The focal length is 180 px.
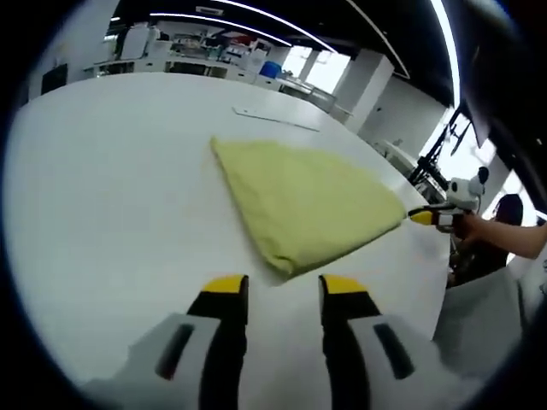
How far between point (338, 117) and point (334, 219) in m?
3.98

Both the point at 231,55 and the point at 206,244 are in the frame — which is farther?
the point at 231,55

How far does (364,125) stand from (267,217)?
560.1 cm

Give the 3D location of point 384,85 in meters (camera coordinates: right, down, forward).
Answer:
(2.698, -3.008, 3.455)

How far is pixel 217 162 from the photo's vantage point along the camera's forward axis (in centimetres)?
22.4

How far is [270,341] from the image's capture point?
3.91 inches

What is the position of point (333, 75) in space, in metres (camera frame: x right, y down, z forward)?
(1.684, -4.023, 4.626)

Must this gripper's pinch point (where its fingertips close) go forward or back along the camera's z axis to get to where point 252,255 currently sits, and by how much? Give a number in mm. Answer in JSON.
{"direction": "forward", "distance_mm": 25}

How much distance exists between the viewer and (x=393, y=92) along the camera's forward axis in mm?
3709

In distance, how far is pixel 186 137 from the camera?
24.1 cm

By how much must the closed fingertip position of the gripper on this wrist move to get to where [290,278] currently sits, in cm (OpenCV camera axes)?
(1.0, 1.7, 2.2)

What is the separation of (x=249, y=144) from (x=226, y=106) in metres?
0.22

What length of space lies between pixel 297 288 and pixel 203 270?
0.259 feet

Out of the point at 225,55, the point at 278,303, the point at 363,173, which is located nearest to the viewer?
the point at 278,303

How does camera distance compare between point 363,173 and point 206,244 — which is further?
point 363,173

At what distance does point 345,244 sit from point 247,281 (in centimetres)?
13.5

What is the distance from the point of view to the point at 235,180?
0.665 ft

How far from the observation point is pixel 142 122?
0.23 metres

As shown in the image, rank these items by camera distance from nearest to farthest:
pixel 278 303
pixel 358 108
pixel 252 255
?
pixel 278 303 < pixel 252 255 < pixel 358 108

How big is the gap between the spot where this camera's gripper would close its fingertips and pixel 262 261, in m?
0.03

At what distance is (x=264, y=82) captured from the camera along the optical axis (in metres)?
2.09

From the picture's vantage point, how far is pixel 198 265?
4.82 inches

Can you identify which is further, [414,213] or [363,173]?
[363,173]

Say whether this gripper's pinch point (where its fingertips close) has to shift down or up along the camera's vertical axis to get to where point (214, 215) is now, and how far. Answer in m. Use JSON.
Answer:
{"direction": "up", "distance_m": 0.036}

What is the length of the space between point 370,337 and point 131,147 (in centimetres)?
30.0

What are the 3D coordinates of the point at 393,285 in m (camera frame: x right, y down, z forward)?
(0.146, 0.112, 0.182)

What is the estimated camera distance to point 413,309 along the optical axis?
6.30 inches
